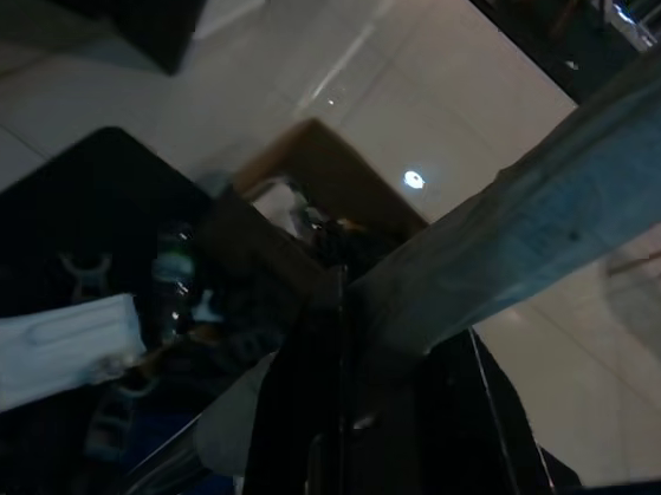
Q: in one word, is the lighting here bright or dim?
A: dim
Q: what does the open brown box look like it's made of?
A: cardboard
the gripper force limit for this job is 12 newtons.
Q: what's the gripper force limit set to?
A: the gripper force limit is 12 newtons.
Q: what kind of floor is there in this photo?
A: shiny pale tiles
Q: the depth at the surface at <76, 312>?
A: 57.1 cm
